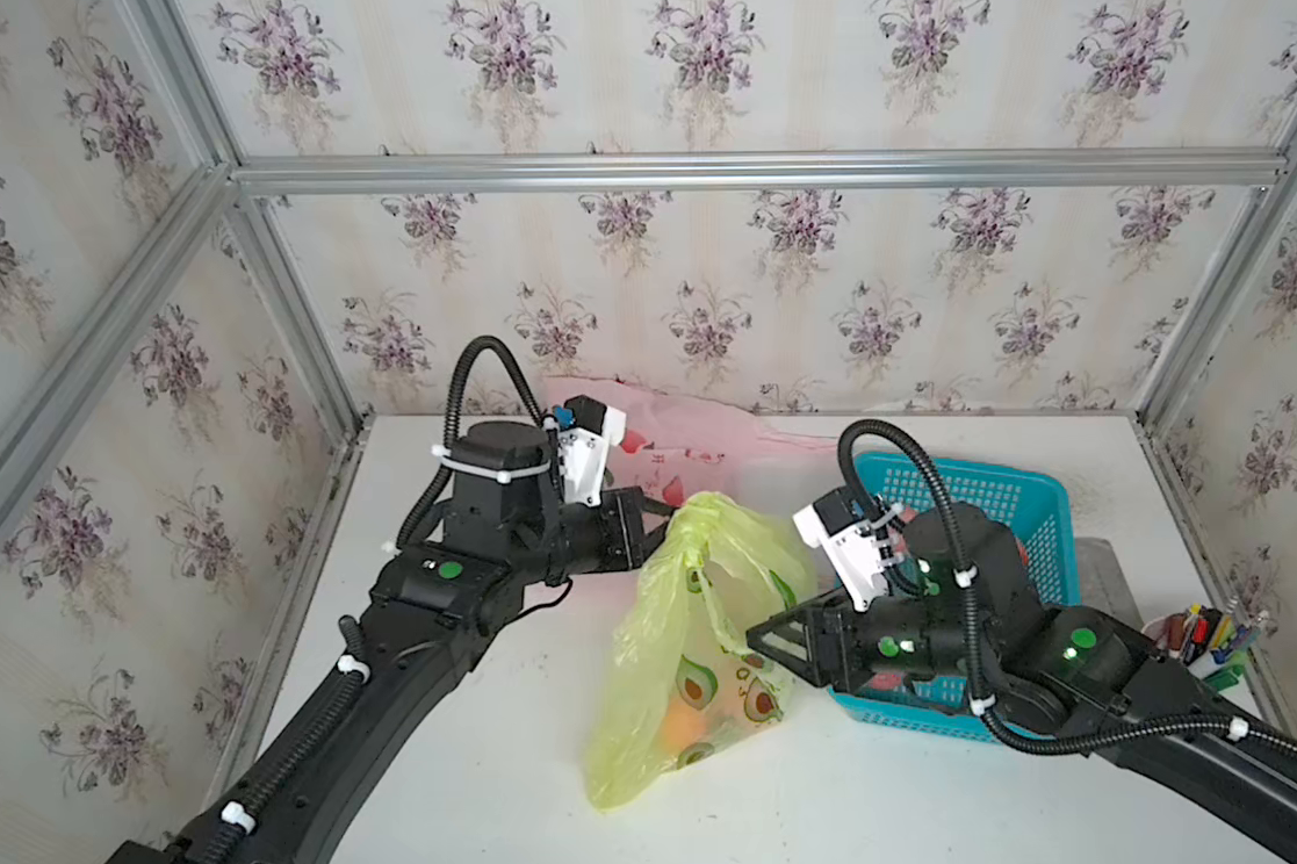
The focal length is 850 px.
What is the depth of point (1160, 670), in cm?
51.1
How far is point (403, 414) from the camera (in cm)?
122.9
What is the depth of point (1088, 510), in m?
1.118
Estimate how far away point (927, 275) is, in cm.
110.5
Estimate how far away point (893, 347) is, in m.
1.186
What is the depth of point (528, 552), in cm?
62.9
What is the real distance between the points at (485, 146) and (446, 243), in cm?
14.4
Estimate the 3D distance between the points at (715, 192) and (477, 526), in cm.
59.5
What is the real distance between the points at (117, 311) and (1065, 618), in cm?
83.0
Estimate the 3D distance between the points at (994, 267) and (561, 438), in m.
0.676
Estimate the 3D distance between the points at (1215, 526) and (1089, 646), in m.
0.755
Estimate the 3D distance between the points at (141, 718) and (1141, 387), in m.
1.306
